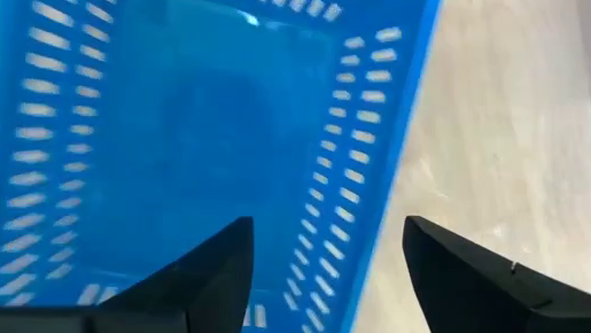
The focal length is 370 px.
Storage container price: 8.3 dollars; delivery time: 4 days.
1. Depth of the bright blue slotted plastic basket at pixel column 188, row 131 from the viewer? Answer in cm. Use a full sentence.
The bright blue slotted plastic basket at pixel column 188, row 131 sits 15.0 cm from the camera.
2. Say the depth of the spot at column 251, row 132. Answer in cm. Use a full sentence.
The distance between the camera and the spot at column 251, row 132 comes out to 15.5 cm.
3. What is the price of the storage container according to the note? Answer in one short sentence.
The storage container costs 8.3 dollars.
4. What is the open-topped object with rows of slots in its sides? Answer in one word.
Basket
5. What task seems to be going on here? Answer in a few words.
Reaching over a container
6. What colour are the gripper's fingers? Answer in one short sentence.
The gripper's fingers are black.
